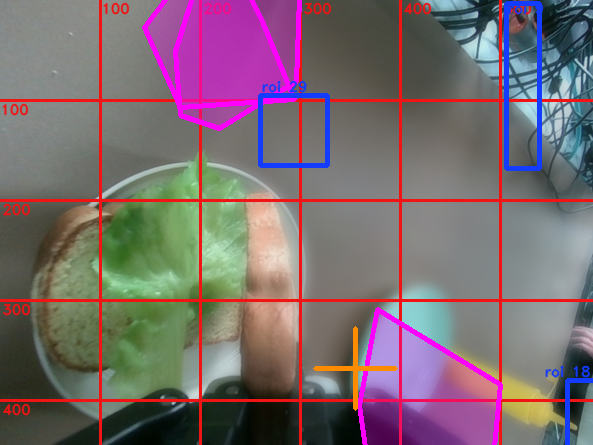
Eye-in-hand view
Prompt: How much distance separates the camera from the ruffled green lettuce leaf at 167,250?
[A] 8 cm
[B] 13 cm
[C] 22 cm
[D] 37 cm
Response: C

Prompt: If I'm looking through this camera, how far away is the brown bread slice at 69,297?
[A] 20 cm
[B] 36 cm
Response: A

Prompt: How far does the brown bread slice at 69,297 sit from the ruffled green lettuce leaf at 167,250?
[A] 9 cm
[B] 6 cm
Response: B

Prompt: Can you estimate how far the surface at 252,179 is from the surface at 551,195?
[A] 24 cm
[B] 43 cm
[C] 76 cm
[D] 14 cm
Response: C

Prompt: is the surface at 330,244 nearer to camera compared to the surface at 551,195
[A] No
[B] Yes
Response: B

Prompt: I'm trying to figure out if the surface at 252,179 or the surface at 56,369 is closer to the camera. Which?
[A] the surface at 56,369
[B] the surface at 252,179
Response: A

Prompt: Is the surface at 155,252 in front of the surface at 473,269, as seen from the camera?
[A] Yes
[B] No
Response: A

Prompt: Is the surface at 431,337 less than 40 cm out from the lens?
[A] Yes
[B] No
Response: B

